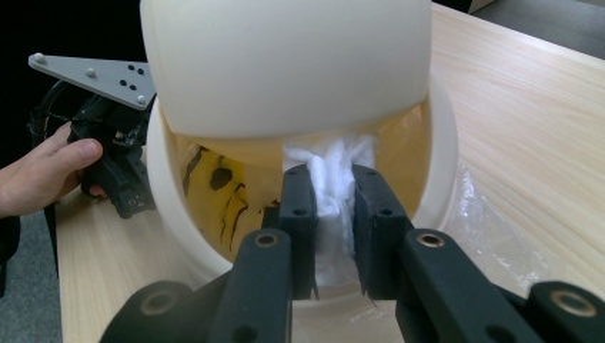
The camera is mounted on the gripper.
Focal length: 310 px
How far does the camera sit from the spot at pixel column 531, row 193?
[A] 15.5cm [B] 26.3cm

B

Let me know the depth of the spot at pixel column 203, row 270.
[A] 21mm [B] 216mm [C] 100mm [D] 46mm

C

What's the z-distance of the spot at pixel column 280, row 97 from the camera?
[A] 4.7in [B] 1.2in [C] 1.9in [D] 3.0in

D

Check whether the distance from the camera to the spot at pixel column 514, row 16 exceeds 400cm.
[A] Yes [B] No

B

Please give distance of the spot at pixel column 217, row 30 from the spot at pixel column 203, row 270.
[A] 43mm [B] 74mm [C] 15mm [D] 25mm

B

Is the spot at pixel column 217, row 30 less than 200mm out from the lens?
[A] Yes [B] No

A

